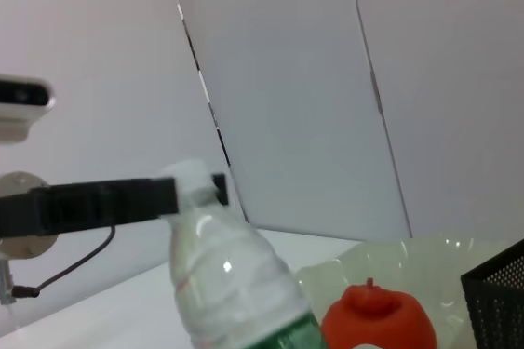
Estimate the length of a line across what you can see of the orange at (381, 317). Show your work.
True span ≈ 7.8 cm
Edge pixels: (323, 318), (428, 317)
Span in pixels = √((428 - 323)² + (318 - 317)²) = 105 px
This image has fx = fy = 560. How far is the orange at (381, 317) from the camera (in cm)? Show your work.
Depth = focal length · true span / span in pixels = 560 · 7.8 / 105 = 41.6 cm
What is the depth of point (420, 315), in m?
0.416
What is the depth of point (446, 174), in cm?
59.1
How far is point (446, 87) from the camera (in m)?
0.548
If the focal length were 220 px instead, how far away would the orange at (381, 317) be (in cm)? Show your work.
Depth = focal length · true span / span in pixels = 220 · 7.8 / 105 = 16.3 cm
